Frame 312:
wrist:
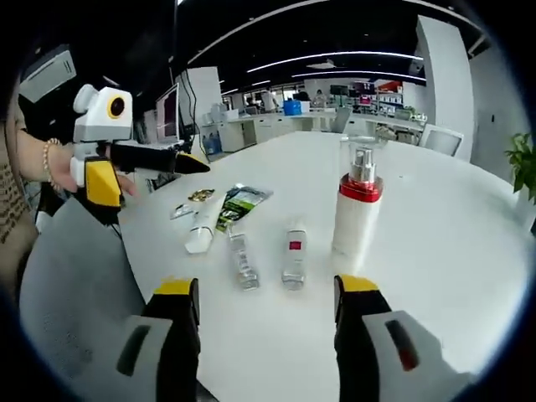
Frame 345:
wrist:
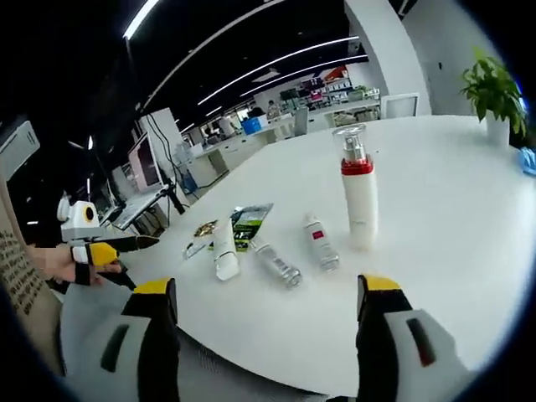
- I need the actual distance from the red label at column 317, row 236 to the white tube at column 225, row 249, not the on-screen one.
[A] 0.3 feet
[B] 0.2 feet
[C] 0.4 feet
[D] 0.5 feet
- D
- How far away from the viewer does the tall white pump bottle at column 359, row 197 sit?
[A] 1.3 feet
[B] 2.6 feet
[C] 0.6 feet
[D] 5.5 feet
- C
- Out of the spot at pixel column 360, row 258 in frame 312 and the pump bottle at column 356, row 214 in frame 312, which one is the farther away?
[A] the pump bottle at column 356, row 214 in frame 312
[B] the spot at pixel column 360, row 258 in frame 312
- B
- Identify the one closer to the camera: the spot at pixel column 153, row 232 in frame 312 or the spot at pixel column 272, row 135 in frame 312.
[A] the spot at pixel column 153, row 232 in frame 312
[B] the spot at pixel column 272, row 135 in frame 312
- A
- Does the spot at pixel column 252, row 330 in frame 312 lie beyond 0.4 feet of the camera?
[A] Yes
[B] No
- A
